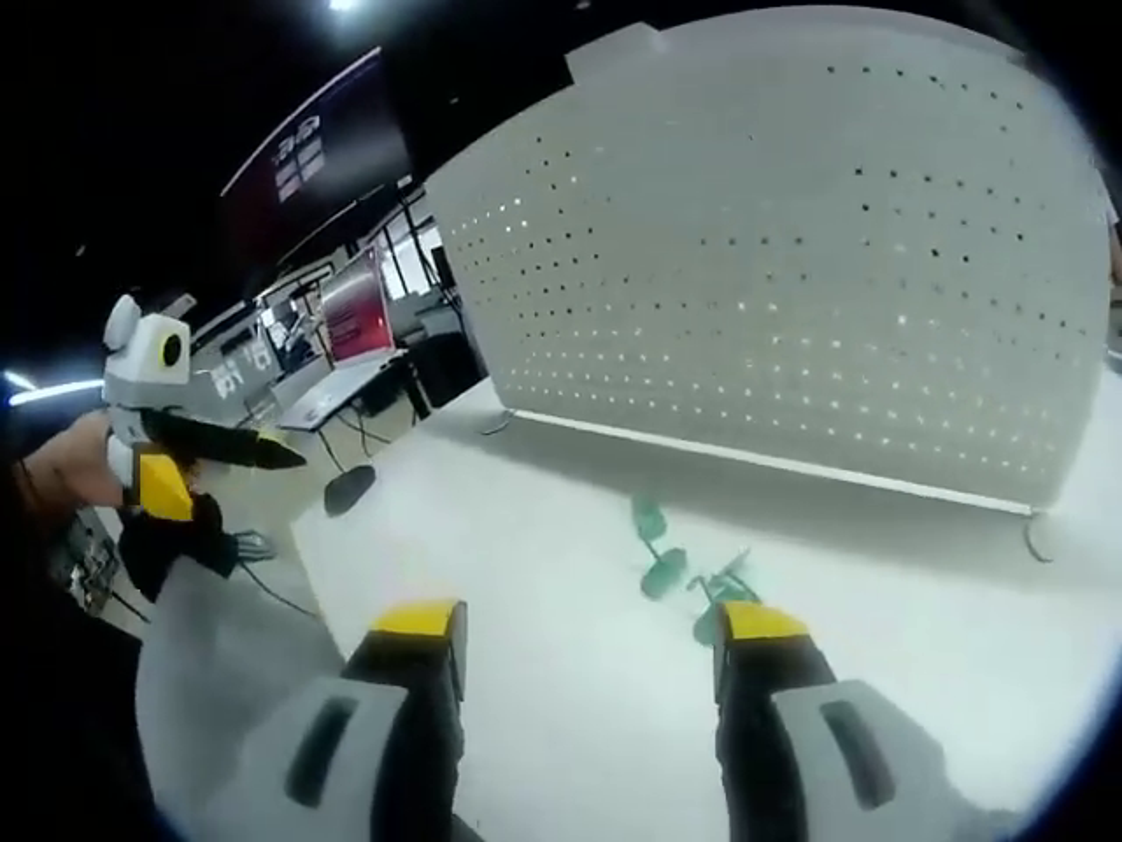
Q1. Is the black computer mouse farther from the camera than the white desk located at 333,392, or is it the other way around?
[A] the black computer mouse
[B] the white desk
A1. B

